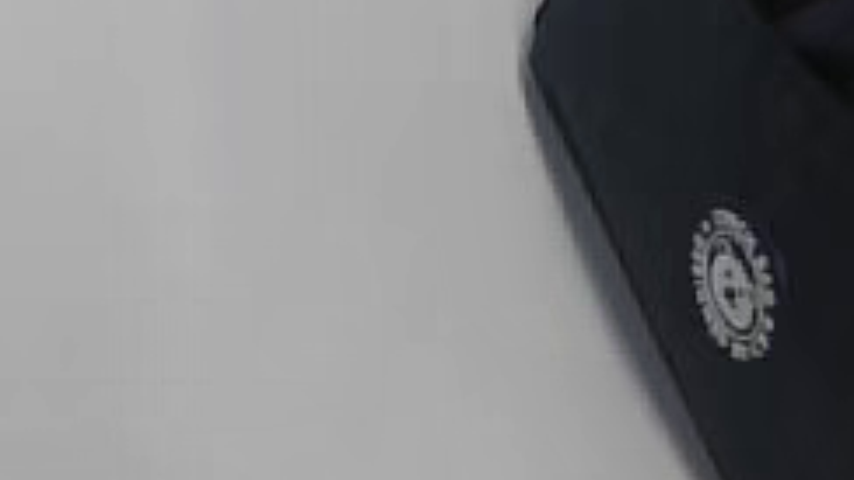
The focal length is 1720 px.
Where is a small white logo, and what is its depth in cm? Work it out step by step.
Location: (740, 299)
Opposite edges: (735, 215), (735, 355)
Apparent size = 355 - 215 = 140 px
Actual size: about 3.1 cm
Distance = focal length * actual size / apparent size = 1720 * 3.1 / 140 = 38.1 cm
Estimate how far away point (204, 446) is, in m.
0.422
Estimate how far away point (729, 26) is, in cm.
37.8
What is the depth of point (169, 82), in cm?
51.5
